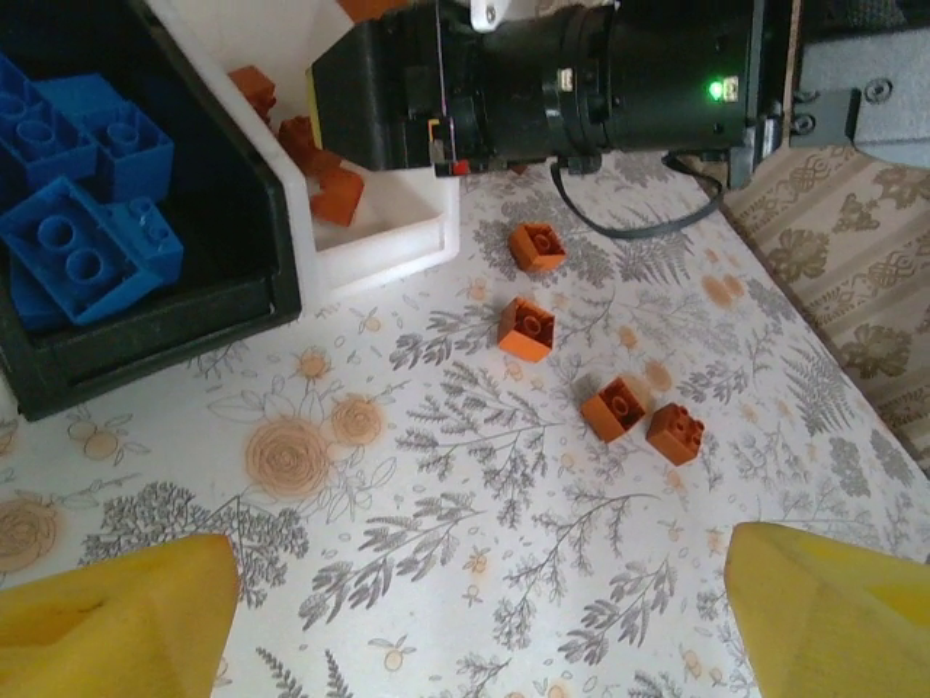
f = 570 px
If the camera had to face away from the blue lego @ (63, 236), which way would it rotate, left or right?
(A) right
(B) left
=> A
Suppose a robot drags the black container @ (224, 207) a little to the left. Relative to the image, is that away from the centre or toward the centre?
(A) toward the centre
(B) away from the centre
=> B
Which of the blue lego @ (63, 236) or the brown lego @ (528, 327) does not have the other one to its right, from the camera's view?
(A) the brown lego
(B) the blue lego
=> A
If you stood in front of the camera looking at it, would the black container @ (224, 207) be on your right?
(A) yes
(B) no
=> A
